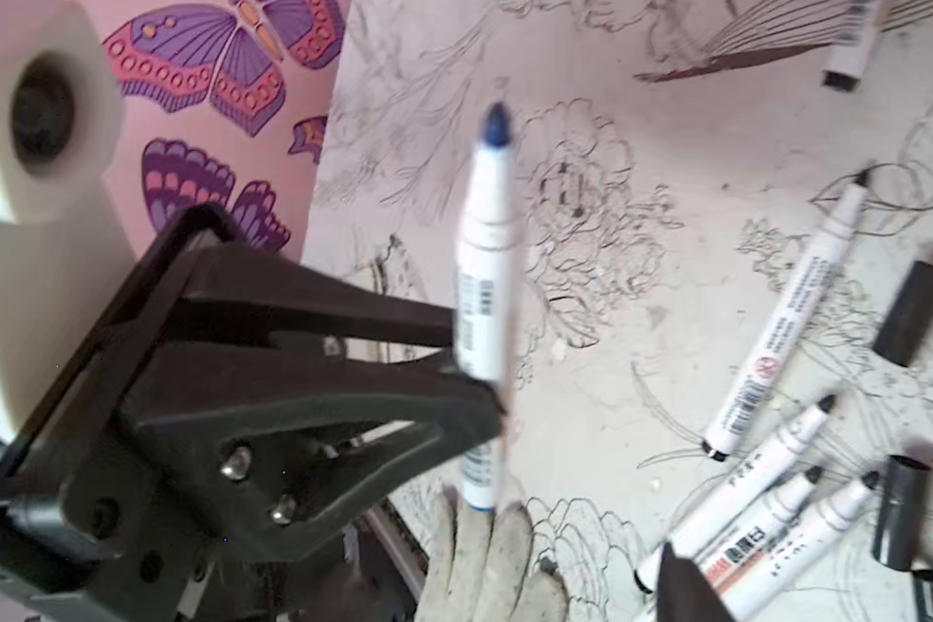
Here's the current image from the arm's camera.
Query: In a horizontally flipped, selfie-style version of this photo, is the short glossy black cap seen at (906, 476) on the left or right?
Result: Left.
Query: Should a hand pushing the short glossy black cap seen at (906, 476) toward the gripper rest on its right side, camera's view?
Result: Yes.
